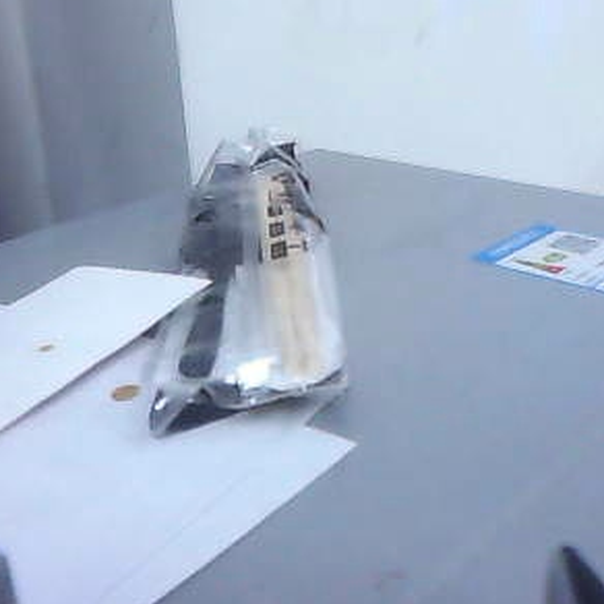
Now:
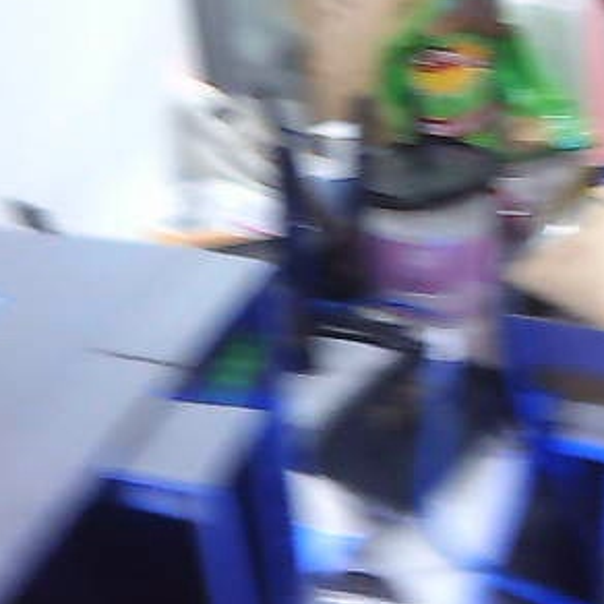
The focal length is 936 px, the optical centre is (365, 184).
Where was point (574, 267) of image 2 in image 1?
out of view
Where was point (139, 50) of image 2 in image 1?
out of view
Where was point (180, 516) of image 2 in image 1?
out of view
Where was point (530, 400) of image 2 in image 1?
out of view
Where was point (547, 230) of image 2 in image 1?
out of view
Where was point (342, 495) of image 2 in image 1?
out of view
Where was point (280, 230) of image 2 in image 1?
out of view
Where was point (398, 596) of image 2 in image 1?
out of view
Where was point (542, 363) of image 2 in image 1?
out of view
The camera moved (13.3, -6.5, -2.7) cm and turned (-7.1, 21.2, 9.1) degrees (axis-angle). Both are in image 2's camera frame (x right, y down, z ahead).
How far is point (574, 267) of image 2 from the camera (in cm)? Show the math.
Same point in image 1: out of view, so can't triangulate
Depth by eye ≈ 71.3 cm
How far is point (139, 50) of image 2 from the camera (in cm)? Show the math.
Same point in image 1: out of view, so can't triangulate
Depth by eye ≈ 94.3 cm
